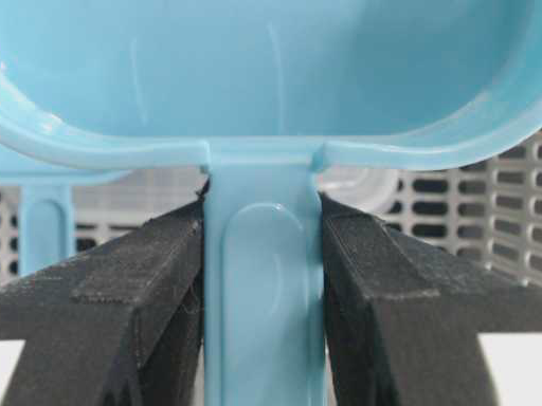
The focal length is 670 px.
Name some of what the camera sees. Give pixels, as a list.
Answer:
- scoop (267, 29)

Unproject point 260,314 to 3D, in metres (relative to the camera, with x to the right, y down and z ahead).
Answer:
(-0.002, 0.022, 0.136)

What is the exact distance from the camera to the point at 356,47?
6.95 inches

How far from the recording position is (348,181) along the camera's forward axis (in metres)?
0.342

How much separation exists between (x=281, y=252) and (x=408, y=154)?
33mm

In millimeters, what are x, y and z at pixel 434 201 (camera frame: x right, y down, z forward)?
(105, -1, 431)

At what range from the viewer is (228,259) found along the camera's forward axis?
137 millimetres

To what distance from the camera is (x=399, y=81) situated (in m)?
0.176

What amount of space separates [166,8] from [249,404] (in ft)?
0.333

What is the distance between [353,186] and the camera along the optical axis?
34.3 centimetres

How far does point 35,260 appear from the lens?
32.8 centimetres

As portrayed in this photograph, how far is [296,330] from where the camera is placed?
0.136 metres

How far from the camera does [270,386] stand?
0.444 feet

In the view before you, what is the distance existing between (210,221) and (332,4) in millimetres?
74

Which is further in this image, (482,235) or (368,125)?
(482,235)

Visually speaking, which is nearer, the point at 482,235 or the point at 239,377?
the point at 239,377

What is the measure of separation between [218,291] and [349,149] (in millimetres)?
39
